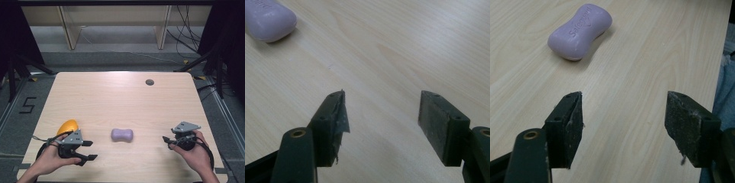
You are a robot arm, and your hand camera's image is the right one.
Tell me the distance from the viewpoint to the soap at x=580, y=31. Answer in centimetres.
19.7
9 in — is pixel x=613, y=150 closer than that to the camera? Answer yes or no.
Yes.
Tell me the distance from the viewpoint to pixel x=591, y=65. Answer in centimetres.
21.5
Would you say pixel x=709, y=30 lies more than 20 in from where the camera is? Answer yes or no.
No.
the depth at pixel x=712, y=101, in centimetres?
20.6
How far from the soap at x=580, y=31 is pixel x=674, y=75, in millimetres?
133
